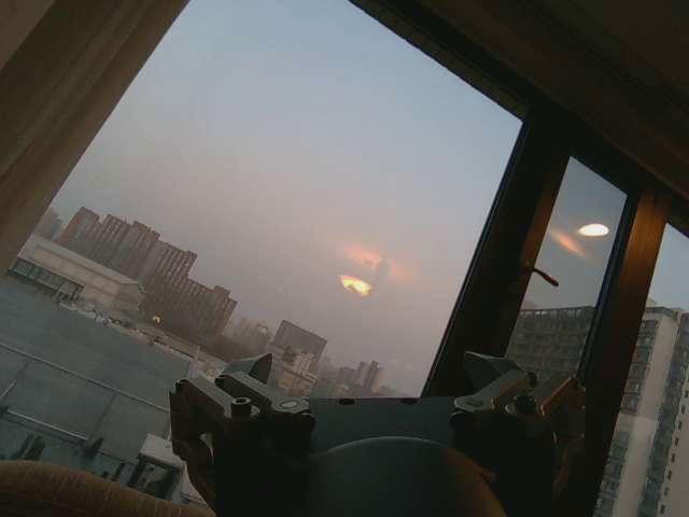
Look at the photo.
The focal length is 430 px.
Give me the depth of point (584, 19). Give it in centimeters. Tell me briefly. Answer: The range from the camera to point (584, 19) is 133.0 centimeters.
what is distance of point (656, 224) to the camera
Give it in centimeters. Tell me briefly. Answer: Point (656, 224) appears at a camera distance of 159.3 centimeters.
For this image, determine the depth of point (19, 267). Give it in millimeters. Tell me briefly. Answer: Relative to the camera, point (19, 267) sits at a depth of 1010 millimeters.
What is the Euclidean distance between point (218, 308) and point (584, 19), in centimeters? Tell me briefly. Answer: The distance from point (218, 308) to point (584, 19) is 140.8 centimeters.
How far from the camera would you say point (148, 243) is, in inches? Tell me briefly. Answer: The depth of point (148, 243) is 43.3 inches.
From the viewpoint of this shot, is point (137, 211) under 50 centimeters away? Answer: no
